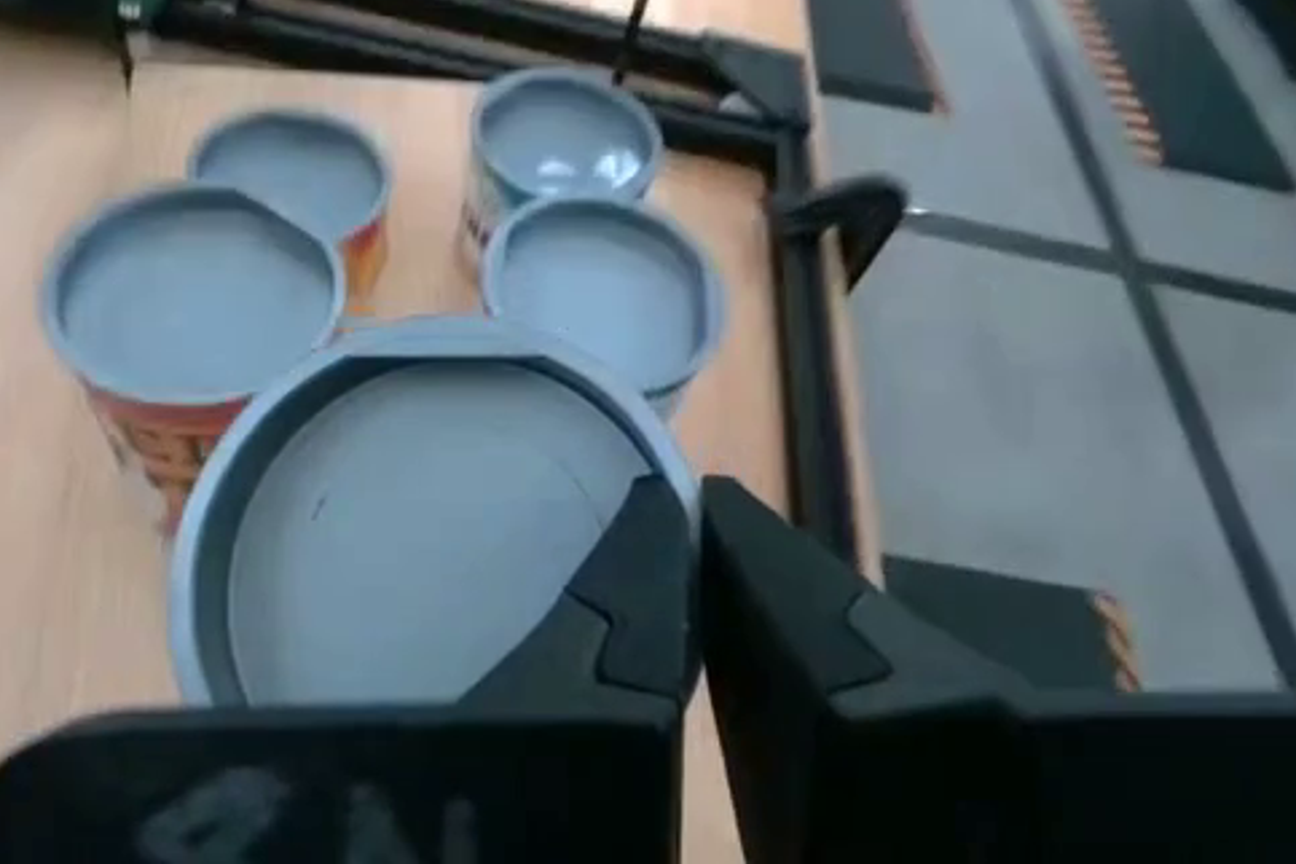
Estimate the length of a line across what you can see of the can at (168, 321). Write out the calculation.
Real size ~ 6.4 cm
Edges: (93, 414), (264, 204)
Size in the image = sqrt((264 - 93)**2 + (414 - 204)**2) = 271 px
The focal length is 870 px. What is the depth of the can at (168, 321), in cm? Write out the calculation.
Depth = focal length * real size / size in the image = 870 * 6.4 / 271 = 20.5 cm
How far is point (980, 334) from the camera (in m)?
1.544
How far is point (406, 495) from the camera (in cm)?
11.1
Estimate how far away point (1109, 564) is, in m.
1.329
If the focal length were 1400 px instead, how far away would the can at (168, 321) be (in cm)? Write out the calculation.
Depth = focal length * real size / size in the image = 1400 * 6.4 / 271 = 33.1 cm
